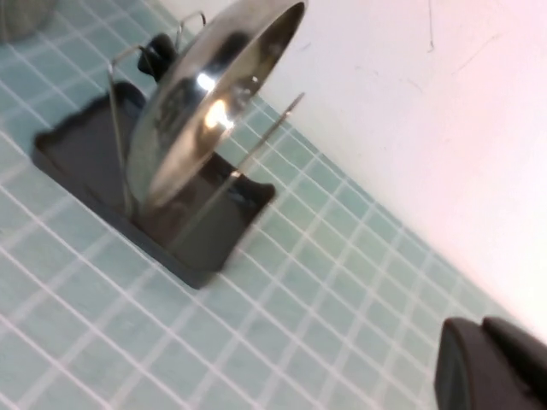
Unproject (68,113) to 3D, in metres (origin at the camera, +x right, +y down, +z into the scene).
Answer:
(-0.191, -0.097, 0.493)

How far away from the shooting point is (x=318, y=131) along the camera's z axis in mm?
632

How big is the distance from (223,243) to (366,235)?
0.187m

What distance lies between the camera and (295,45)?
58.4 cm

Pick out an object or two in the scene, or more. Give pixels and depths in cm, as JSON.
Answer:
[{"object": "rack", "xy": [78, 145], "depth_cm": 47.8}]

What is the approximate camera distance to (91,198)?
1.456ft

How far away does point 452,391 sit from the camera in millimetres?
105

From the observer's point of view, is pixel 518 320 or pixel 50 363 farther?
pixel 518 320

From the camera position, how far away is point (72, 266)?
0.415 meters

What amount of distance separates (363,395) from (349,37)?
1.181 ft

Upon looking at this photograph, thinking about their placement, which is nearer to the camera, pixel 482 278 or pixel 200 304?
pixel 200 304

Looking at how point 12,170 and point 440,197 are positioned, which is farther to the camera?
point 440,197

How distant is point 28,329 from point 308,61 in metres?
0.395

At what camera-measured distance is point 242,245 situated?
506 millimetres

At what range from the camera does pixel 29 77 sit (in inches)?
19.36

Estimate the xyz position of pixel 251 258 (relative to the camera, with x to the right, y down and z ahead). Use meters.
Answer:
(-0.020, 0.041, 0.503)

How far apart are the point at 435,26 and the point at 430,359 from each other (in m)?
0.334

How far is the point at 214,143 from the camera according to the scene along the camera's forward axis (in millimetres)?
477
